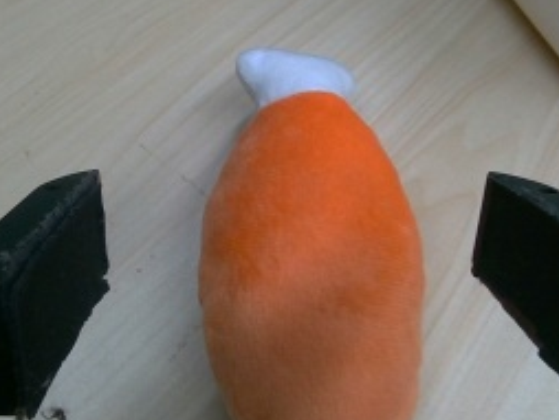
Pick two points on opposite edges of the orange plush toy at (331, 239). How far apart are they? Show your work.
Actual size: about 7.0 cm
Opposite edges: (203, 239), (419, 239)
Size in the image = 419 - 203 = 216 px
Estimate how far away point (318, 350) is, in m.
0.131
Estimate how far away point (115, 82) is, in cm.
23.6
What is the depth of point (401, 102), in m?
0.231
